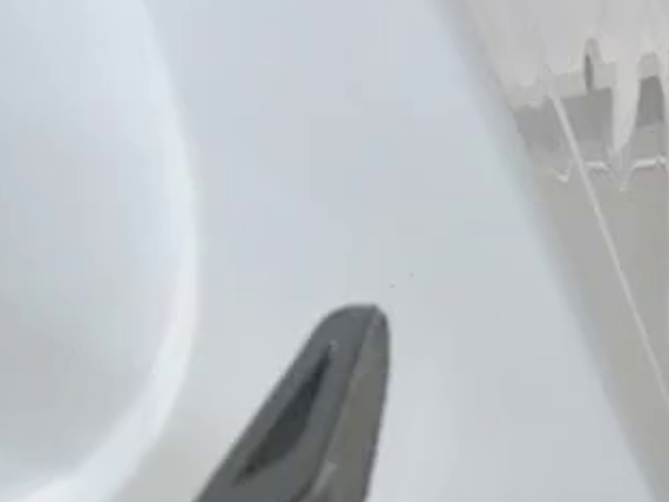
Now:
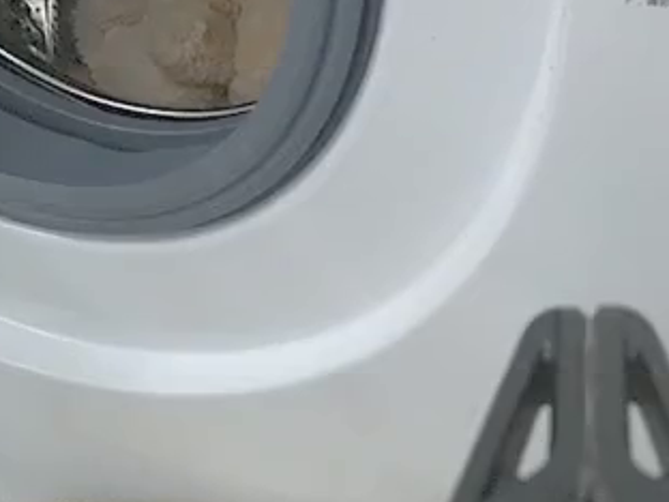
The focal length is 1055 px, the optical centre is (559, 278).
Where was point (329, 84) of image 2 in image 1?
out of view
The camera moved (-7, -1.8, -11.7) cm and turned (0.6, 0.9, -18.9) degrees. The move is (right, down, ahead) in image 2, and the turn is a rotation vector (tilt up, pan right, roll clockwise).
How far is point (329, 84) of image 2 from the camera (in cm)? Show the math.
Match in image 1: out of view, so can't triangulate
Depth by eye: about 39.2 cm
